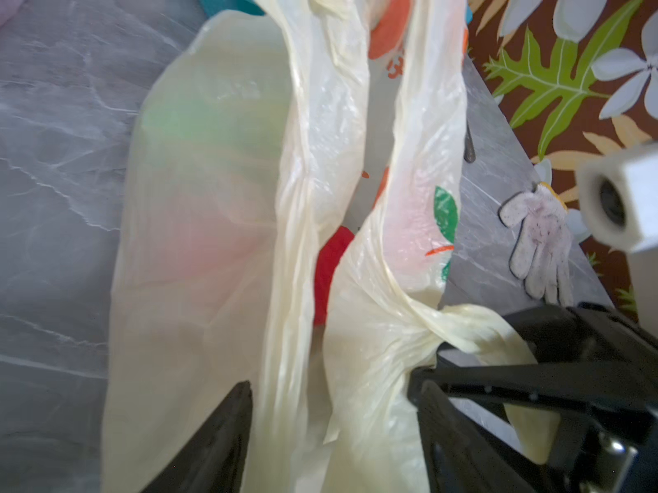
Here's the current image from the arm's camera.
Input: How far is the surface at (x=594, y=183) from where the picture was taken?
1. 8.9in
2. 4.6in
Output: 2. 4.6in
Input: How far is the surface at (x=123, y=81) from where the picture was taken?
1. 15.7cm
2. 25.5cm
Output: 2. 25.5cm
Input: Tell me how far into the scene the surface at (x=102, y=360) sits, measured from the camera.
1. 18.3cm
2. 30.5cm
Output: 1. 18.3cm
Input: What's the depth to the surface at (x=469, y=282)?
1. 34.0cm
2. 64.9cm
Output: 1. 34.0cm
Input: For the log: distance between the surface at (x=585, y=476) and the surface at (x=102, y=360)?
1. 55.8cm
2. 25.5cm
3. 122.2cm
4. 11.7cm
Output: 2. 25.5cm
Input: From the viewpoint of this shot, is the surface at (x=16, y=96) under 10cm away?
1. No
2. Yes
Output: 1. No
